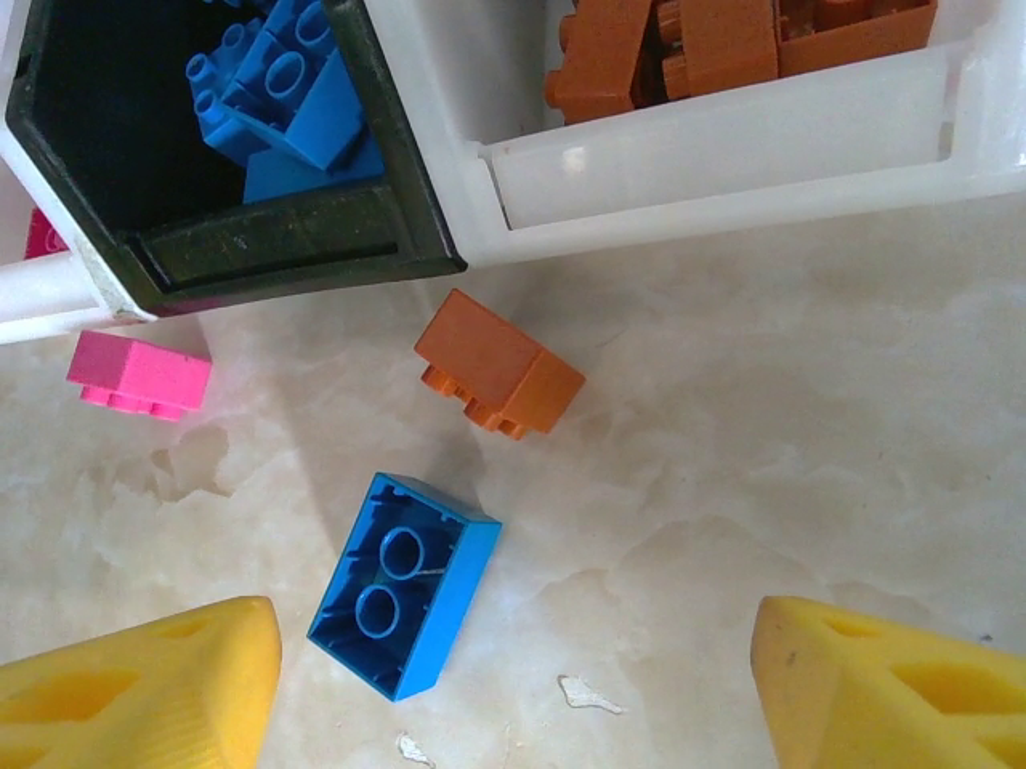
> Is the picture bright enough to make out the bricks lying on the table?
Yes, it's well lit
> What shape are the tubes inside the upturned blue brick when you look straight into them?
Round, like rings
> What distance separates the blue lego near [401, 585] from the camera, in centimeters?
~16.2cm
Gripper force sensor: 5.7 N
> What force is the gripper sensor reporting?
The gripper sensor is reporting 5.7 N.
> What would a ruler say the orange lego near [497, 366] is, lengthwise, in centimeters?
~4.3cm
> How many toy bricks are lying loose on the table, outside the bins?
Three
